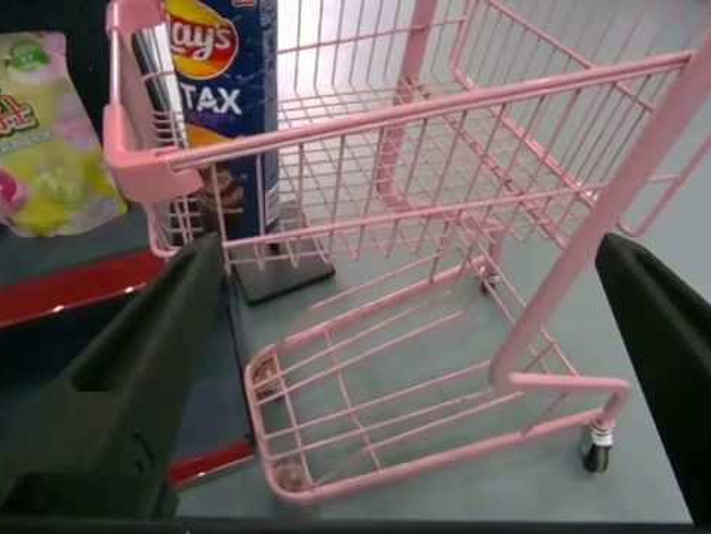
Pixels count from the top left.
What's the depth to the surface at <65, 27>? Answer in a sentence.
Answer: Judging by eye, the surface at <65, 27> is 19.0 inches from the camera.
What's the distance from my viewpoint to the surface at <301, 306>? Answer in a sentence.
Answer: The surface at <301, 306> appears at a camera distance of 44.8 inches.
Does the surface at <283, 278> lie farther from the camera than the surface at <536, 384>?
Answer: yes
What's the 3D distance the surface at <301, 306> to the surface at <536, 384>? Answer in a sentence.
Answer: As the crow flies, the surface at <301, 306> to the surface at <536, 384> is 25.4 inches.
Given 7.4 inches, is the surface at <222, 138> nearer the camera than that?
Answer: no
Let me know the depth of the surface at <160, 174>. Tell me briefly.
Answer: The camera depth at the surface at <160, 174> is 11.3 inches.
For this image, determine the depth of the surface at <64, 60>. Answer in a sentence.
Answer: In this image, the depth of the surface at <64, 60> is roughly 18.8 inches.
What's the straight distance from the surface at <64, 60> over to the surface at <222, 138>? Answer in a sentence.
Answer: The Euclidean distance from the surface at <64, 60> to the surface at <222, 138> measures 10.5 inches.
